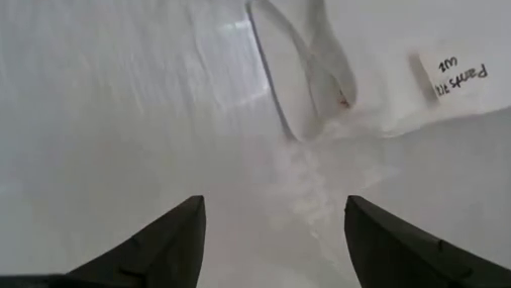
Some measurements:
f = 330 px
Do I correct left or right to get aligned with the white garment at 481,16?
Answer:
Hmm, right.
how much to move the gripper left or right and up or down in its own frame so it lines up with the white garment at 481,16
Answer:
The gripper should go 15.3 cm to the right and 6.7 cm up.
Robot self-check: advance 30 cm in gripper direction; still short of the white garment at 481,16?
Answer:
no
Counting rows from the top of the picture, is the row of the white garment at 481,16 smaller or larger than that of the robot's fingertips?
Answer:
The row number is smaller for the white garment at 481,16.
